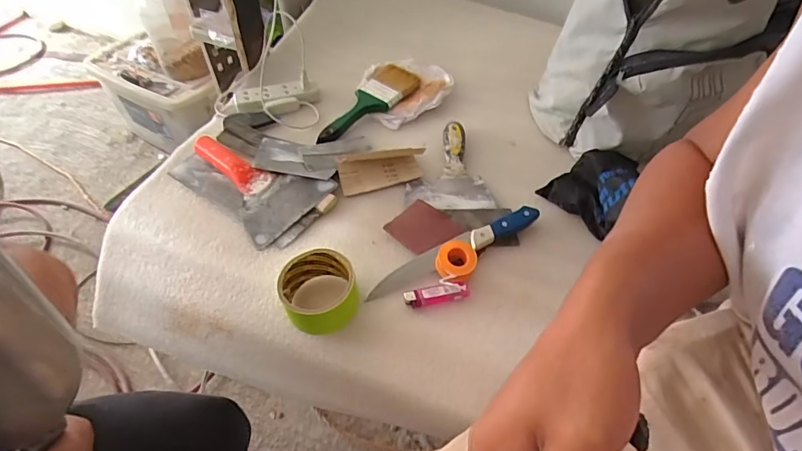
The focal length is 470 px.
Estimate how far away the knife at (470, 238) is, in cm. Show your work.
Edges: (367, 294), (538, 211)
Real size across the view ≈ 24.6 cm
Apparent size = √((538 − 367)² + (294 − 211)²) = 190 px
Depth = focal length × real size / apparent size = 470 × 24.6 / 190 = 60.9 cm
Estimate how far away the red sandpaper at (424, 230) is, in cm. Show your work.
Edges: (383, 226), (465, 229)
Real size across the view ≈ 11.1 cm
Apparent size = √((465 − 383)² + (229 − 226)²) = 82 px
Depth = focal length × real size / apparent size = 470 × 11.1 / 82 = 63.6 cm
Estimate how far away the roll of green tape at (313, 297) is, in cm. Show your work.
Edges: (318, 248), (318, 335)
Real size across the view ≈ 10.0 cm
Apparent size = 335 − 248 = 87 px
Depth = focal length × real size / apparent size = 470 × 10.0 / 87 = 54.0 cm
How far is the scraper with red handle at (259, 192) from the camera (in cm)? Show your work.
Edges: (201, 136), (271, 244)
Real size across the view ≈ 18.8 cm
Apparent size = √((271 − 201)² + (244 − 136)²) = 129 px
Depth = focal length × real size / apparent size = 470 × 18.8 / 129 = 68.5 cm
